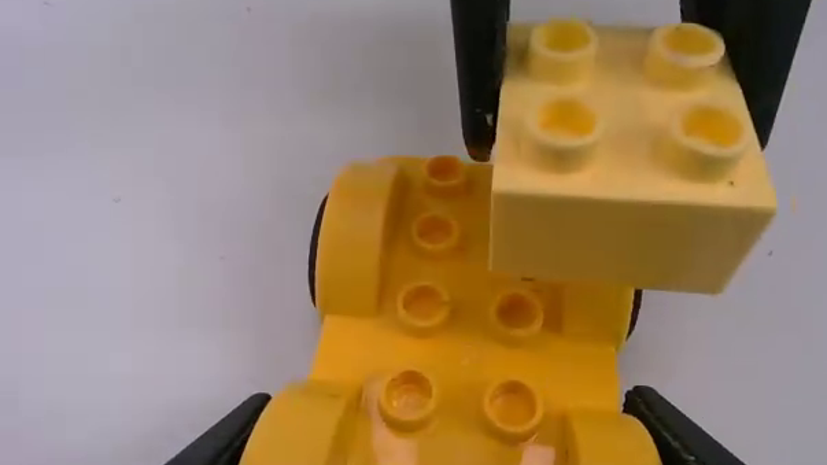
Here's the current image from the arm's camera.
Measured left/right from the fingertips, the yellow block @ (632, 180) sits 2 centimeters right.
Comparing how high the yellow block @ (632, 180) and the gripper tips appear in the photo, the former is higher.
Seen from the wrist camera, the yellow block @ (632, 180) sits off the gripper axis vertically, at 5 centimeters up.
